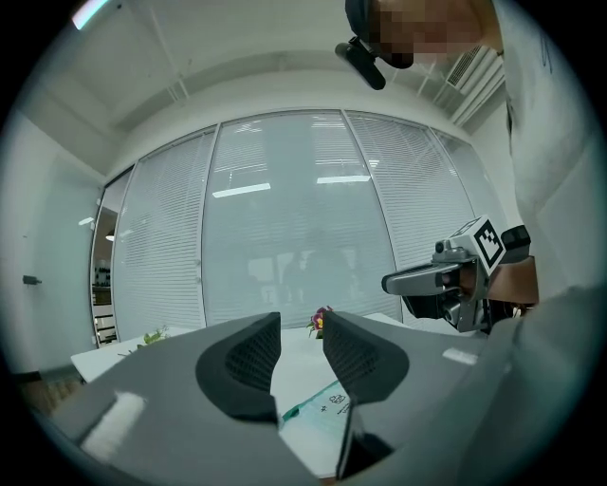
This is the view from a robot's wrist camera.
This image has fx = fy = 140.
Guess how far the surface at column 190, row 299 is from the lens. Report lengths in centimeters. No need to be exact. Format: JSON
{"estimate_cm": 65}
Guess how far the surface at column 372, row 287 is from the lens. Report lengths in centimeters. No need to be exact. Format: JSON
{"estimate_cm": 69}
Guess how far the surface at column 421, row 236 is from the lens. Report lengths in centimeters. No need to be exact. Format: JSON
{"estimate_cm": 75}
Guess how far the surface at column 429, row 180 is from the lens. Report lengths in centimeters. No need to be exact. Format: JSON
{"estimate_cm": 85}
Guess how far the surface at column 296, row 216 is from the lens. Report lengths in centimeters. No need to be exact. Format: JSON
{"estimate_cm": 76}
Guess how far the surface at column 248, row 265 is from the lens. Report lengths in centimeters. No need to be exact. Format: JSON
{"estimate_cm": 71}
